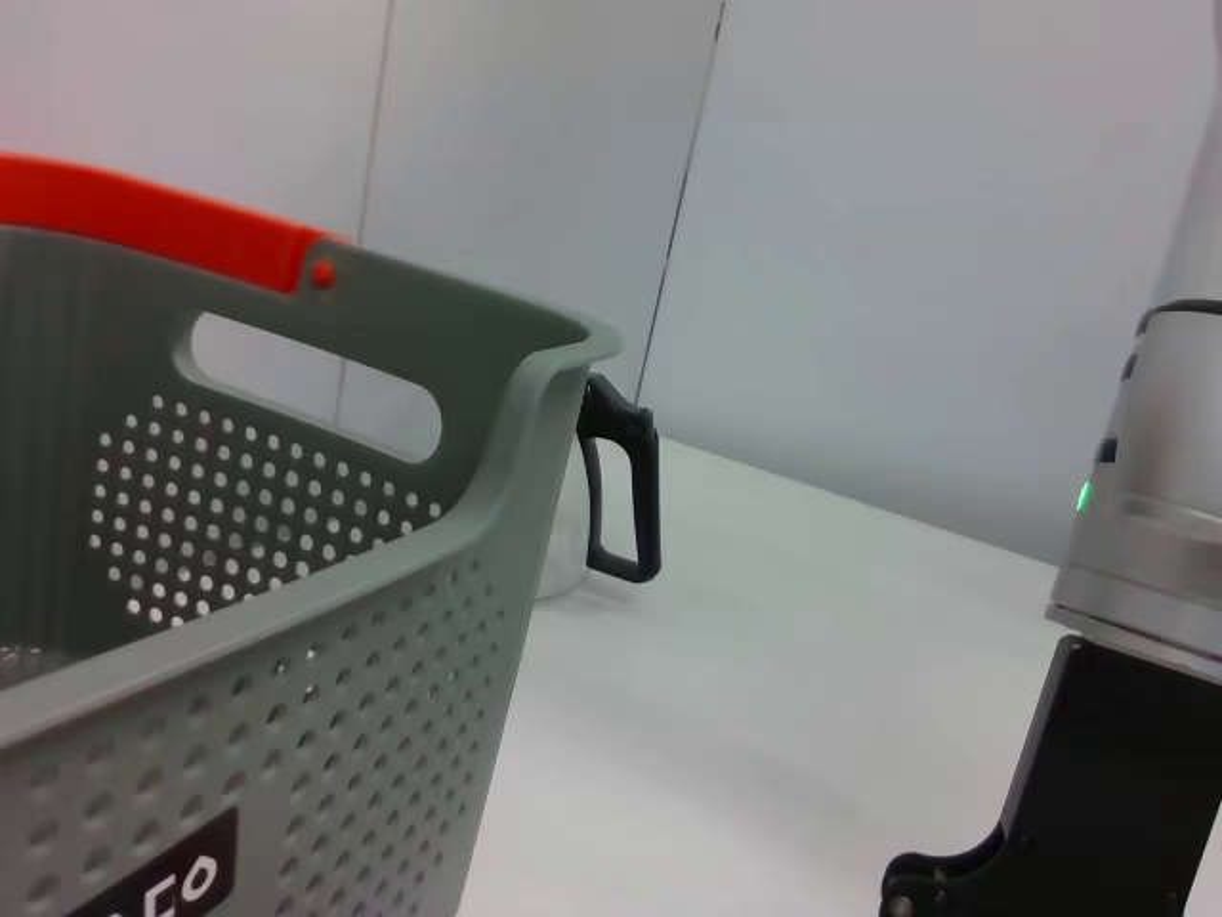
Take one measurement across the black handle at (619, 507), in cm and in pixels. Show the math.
Real size ≈ 10.1 cm
Opposite edges: (616, 389), (621, 577)
Apparent size = √((621 − 616)² + (577 − 389)²) = 188 px
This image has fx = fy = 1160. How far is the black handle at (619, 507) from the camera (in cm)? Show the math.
Distance = focal length × real size / apparent size = 1160 × 10.1 / 188 = 62.3 cm
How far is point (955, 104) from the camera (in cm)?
83.3
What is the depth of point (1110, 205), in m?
0.815
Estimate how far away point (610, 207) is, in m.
0.830
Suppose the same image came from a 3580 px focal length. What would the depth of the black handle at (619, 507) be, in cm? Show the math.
Distance = focal length × real size / apparent size = 3580 × 10.1 / 188 = 192.3 cm
